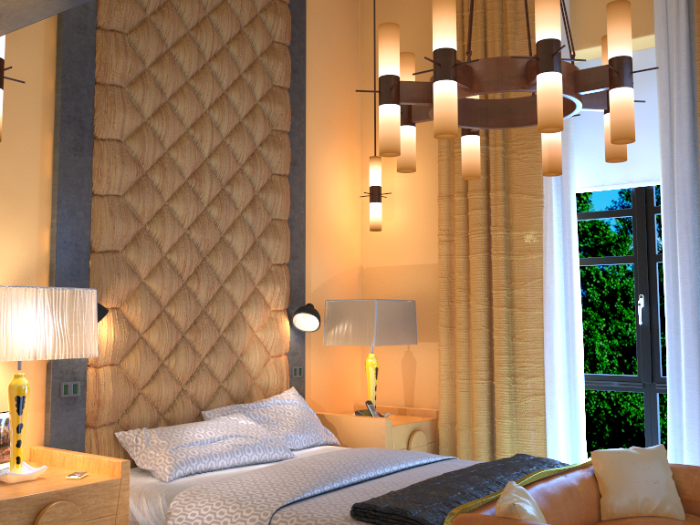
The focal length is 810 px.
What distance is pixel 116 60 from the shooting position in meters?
4.21

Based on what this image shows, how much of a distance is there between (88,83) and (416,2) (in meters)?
2.72

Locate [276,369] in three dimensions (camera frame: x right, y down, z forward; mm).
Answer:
(-461, 676, 5115)

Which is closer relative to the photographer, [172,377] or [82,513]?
[82,513]

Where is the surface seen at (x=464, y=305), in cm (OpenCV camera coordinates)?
(75, 28, 527)

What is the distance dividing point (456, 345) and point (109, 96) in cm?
264

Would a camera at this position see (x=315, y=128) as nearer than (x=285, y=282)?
No

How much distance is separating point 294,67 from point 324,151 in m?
0.64

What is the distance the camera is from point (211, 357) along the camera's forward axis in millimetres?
4689

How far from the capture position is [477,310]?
519 centimetres

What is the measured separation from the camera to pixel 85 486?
129 inches

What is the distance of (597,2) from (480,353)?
91.8 inches

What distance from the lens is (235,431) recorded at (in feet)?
14.2

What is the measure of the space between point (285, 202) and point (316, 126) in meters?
0.76

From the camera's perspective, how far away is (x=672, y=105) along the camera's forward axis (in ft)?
15.3

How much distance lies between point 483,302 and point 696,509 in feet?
6.03

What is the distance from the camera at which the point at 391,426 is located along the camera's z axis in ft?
16.5

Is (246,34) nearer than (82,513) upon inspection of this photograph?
No

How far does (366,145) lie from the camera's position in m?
6.08

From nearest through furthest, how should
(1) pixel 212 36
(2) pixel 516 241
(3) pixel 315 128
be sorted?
(1) pixel 212 36 < (2) pixel 516 241 < (3) pixel 315 128

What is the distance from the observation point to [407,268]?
580 centimetres

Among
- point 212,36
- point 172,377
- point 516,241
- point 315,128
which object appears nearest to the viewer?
point 172,377

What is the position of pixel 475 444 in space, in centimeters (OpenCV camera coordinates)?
(79, 115, 515)
